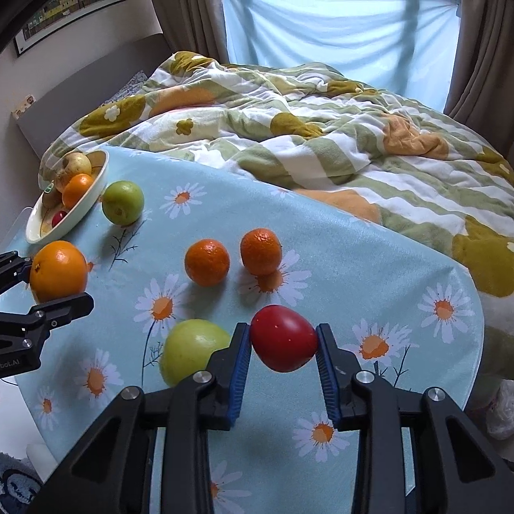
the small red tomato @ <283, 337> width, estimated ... 3.4 centimeters
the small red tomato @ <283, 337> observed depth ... 10.2 centimeters
